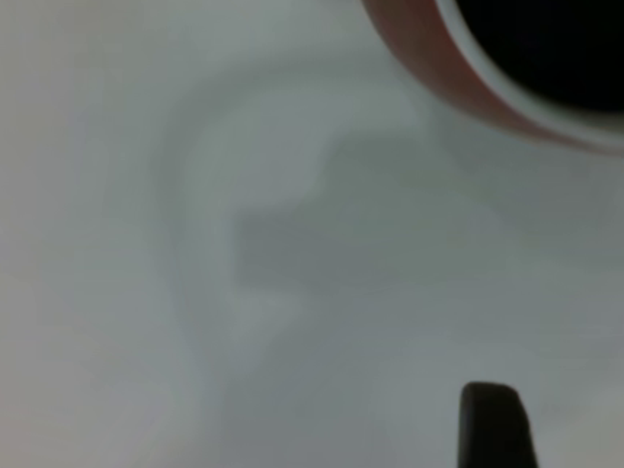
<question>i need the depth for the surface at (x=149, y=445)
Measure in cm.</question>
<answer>27.3 centimetres</answer>
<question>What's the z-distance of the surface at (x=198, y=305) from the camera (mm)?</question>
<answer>261 millimetres</answer>
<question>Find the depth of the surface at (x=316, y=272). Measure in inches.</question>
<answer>10.2 inches</answer>
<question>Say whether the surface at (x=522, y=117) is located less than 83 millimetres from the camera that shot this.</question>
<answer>no</answer>
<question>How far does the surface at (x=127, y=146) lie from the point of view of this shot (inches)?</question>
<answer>9.7 inches</answer>
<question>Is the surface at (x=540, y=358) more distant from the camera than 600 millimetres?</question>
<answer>no</answer>
